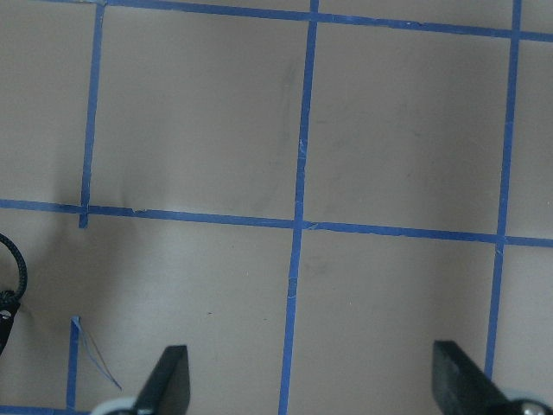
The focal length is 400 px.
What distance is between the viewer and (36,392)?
46.3 centimetres

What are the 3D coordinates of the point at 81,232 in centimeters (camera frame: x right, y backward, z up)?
(-22.5, -46.0, -2.8)

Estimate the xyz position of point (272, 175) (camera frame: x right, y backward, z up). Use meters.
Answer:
(-0.007, -0.463, 0.037)

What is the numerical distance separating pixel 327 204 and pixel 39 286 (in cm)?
34.4

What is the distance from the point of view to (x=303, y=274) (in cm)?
46.6

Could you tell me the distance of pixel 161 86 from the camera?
0.46 metres

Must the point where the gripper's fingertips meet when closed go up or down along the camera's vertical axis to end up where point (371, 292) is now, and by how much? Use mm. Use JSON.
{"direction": "down", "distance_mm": 41}

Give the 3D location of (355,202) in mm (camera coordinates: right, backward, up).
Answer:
(89, -465, 6)

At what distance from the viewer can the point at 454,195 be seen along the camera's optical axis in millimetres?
466

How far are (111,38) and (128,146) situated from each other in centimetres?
12.4

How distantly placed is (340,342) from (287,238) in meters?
0.14

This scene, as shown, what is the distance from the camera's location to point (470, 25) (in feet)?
1.52

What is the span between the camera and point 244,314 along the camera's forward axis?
465 millimetres

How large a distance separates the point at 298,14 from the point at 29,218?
0.39m

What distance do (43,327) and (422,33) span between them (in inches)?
21.74

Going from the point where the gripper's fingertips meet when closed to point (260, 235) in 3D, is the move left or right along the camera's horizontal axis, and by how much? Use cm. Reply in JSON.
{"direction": "left", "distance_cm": 3.2}

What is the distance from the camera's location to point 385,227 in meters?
0.47

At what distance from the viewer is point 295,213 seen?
0.46m

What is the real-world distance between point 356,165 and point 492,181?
0.16 metres

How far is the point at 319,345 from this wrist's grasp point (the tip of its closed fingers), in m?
0.33

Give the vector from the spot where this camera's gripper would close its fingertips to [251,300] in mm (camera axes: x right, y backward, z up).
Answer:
(-43, -305, -50)

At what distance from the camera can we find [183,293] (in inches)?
18.26
